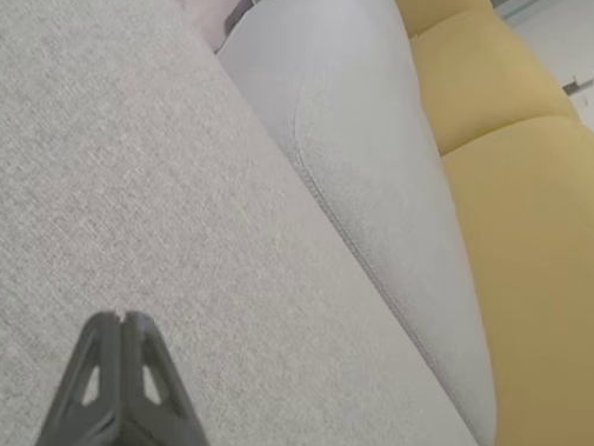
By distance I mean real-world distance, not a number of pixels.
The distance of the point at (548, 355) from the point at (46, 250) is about ninety-nine centimetres.
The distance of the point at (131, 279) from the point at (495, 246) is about one hundred twenty-one centimetres.
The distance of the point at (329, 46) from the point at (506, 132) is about eighty-seven centimetres.
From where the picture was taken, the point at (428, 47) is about two hundred sixty centimetres away.
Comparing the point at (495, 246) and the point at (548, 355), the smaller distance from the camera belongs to the point at (548, 355).
